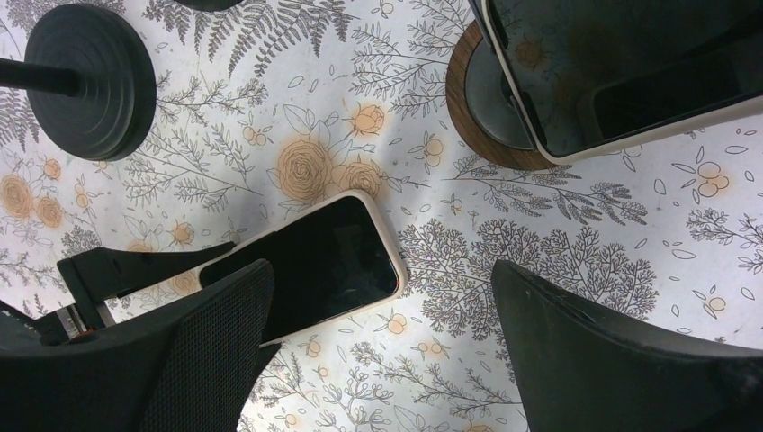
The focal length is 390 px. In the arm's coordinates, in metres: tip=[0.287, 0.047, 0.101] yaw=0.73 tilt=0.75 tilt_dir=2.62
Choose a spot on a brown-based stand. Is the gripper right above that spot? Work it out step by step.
Brown-based stand: at (512, 157)
Spot straight below the gripper: (430, 223)
Gap right in the picture ≈ 0.047 m
Gap up in the picture ≈ 0.041 m
Picture right, in the arm's axes = (cos(yaw), sin(yaw)) = (cos(0.73), sin(0.73)) = (0.745, 0.667)
Picture up, in the arm's axes = (-sin(yaw), cos(yaw)) = (-0.667, 0.745)
Move = gap right × picture right + gap up × picture up = 0.047 × (0.745, 0.667) + 0.041 × (-0.667, 0.745) = (0.008, 0.062) m
Target = tip + move = (0.287, 0.047) + (0.008, 0.062) = (0.295, 0.109) m
Distance to move = √(0.008² + 0.062²) = 0.063 m
Lined up (within 0.02 m)? 0.063 ≥ 0.02, so no
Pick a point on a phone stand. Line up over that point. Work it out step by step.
Phone stand: at (83, 72)
Spot straight below the gripper: (430, 223)
Gap right in the picture ≈ -0.248 m
Gap up in the picture ≈ 0.102 m
Picture right, in the arm's axes = (cos(yaw), sin(yaw)) = (cos(0.73), sin(0.73)) = (0.745, 0.667)
Picture up, in the arm's axes = (-sin(yaw), cos(yaw)) = (-0.667, 0.745)
Move = gap right × picture right + gap up × picture up = -0.248 × (0.745, 0.667) + 0.102 × (-0.667, 0.745) = (-0.253, -0.089) m
Target = tip + move = (0.287, 0.047) + (-0.253, -0.089) = (0.034, -0.042) m
Distance to move = √((-0.253)² + (-0.089)²) = 0.268 m
Lined up already (within 0.02 m)? 0.268 ≥ 0.02, so no
